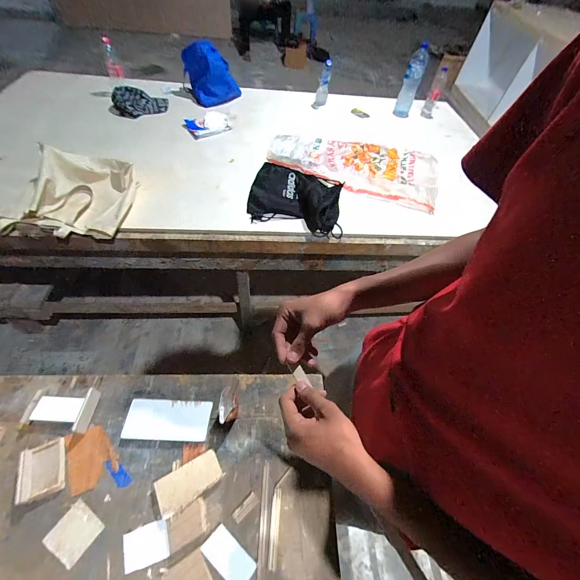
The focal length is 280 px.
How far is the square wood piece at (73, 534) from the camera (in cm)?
48.0
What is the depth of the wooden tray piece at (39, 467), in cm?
51.2
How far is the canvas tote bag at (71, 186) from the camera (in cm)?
93.9
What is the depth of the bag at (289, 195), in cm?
105.6
